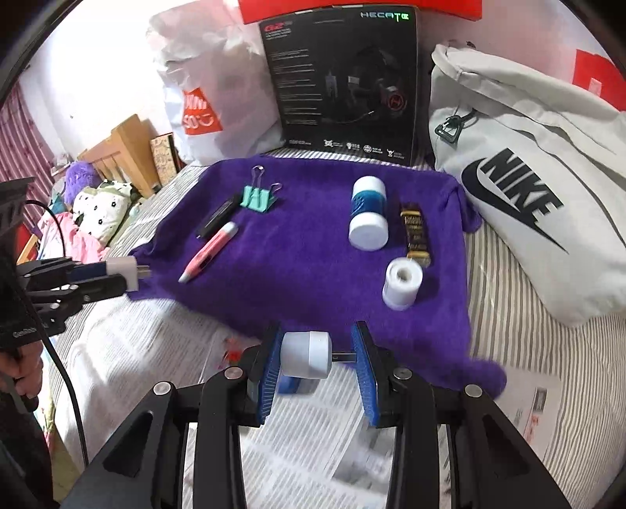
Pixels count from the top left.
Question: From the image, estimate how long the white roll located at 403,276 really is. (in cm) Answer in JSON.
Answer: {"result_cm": 4.3}

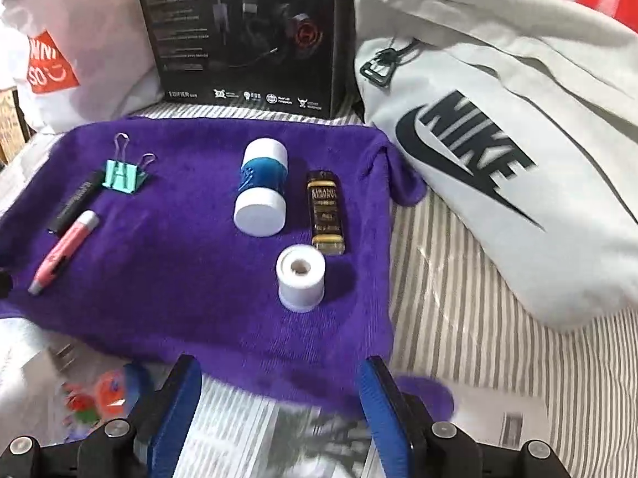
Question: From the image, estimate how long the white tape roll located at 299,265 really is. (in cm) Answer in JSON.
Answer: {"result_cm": 4.2}

